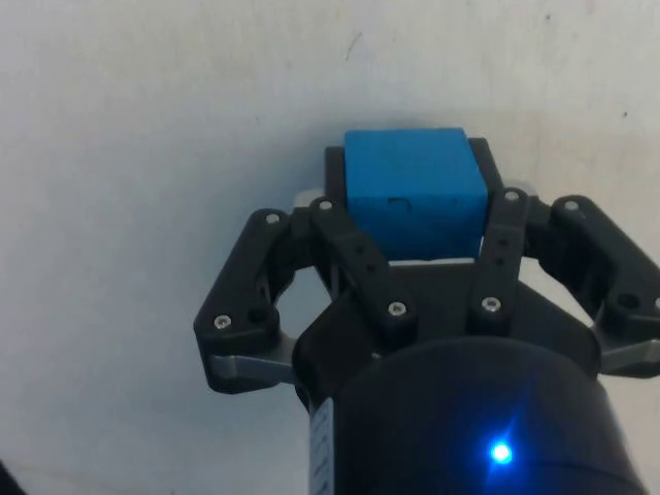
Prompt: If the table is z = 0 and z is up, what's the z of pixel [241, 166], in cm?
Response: 0.0 cm

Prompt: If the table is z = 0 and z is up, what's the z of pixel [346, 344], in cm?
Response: 17.4 cm

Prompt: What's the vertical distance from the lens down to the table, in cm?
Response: 27.0 cm

